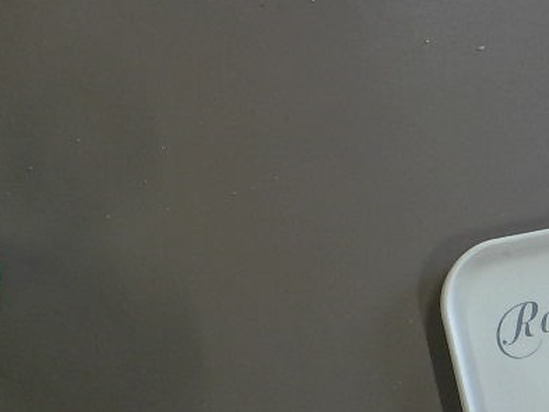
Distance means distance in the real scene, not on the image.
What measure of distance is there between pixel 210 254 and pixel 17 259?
92 mm

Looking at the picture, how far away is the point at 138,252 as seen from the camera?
324mm

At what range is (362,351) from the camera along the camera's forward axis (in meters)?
0.327

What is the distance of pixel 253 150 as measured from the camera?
1.108 feet

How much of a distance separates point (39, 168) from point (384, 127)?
0.178m

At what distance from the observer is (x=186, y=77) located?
0.340m

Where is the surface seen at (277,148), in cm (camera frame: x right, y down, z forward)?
(0.2, -3.0, 33.9)

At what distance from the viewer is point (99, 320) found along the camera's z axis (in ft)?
1.041

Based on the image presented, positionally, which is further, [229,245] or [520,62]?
[520,62]

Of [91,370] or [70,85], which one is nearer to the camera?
[91,370]

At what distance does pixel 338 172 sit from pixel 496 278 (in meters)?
0.101

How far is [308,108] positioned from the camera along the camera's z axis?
34.4 centimetres

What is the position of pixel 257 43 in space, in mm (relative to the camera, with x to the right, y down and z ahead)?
(-9, -86, 347)

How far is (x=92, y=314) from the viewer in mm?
318

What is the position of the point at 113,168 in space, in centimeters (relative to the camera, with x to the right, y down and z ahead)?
(-8.0, -1.9, 32.9)

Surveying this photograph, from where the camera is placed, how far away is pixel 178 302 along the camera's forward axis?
32.2 centimetres

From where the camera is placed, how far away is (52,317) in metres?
0.316

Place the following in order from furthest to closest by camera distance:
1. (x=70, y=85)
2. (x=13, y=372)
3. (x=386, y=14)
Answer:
(x=386, y=14)
(x=70, y=85)
(x=13, y=372)

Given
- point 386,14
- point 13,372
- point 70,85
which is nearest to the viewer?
point 13,372

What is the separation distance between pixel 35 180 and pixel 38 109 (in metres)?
0.036

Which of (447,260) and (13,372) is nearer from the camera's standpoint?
(13,372)

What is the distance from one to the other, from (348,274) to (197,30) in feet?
0.494

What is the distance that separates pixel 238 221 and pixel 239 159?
32mm
